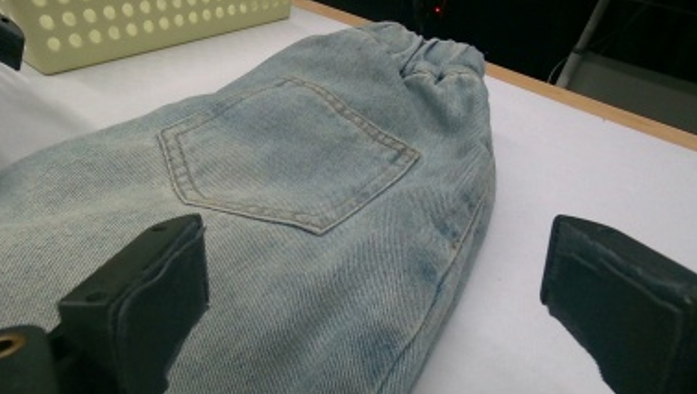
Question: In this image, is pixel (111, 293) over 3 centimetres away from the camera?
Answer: Yes

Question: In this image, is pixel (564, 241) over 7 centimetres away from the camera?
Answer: Yes

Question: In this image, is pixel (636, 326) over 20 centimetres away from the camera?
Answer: No

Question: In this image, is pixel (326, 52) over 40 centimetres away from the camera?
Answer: No

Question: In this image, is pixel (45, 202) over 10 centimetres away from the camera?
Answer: Yes

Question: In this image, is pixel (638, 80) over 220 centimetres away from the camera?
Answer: No

